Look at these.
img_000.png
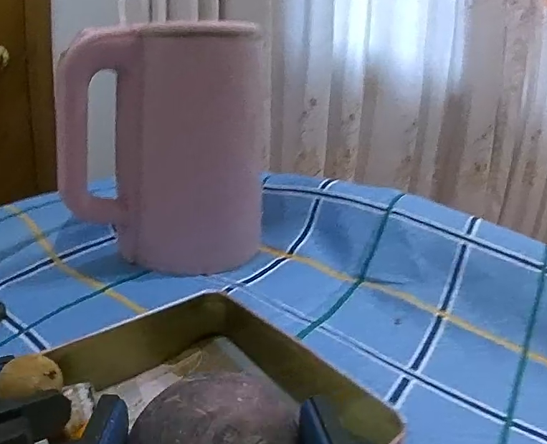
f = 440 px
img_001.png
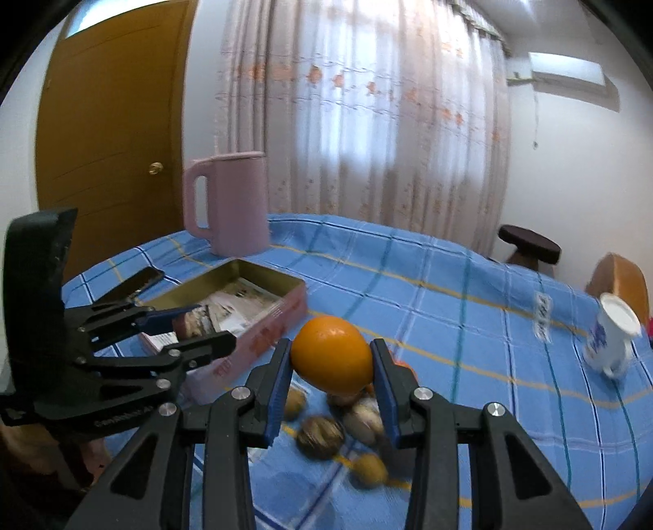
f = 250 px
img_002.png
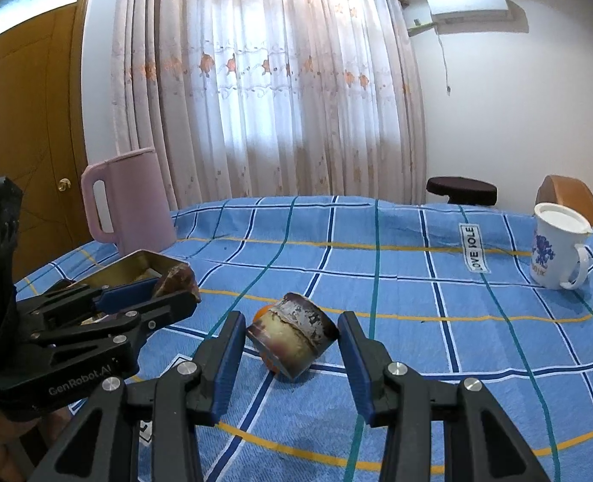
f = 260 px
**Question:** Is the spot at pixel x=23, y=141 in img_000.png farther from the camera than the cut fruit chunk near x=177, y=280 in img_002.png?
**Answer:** yep

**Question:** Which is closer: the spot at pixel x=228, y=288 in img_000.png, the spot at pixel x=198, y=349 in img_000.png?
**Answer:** spot at pixel x=198, y=349 in img_000.png

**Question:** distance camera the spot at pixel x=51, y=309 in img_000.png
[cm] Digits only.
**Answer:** 30.0

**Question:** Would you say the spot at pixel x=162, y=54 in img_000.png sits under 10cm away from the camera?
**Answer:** nope

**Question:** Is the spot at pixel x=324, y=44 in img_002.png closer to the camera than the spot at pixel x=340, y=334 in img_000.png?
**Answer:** nope

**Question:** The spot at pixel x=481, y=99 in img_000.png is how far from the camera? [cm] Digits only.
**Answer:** 122.6

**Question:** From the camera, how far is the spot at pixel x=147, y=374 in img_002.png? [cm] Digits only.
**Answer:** 19.3

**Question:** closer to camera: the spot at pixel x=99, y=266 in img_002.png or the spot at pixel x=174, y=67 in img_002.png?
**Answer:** spot at pixel x=99, y=266 in img_002.png

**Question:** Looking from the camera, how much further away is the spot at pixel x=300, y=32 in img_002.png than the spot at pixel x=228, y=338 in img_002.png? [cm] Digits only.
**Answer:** 109.1

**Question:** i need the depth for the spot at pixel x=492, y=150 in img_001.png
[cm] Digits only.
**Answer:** 163.2

